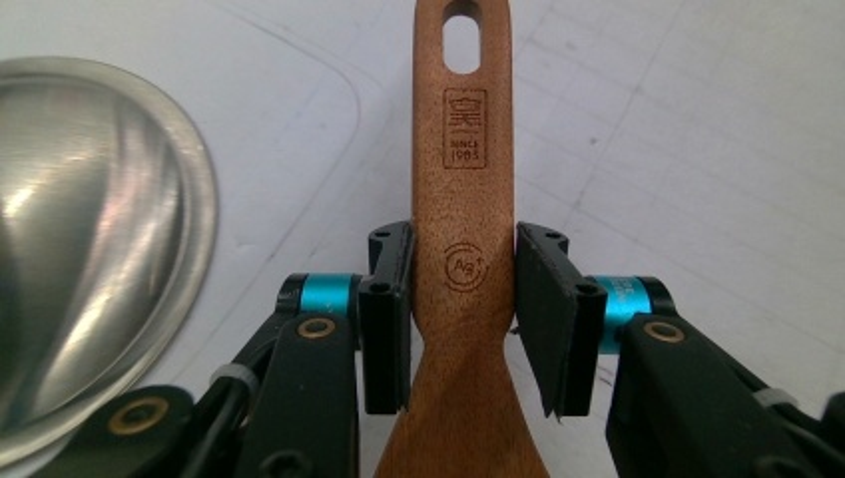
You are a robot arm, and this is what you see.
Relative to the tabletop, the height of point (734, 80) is 0 cm.
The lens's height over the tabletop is 14 cm.
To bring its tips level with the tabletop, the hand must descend 3 cm.
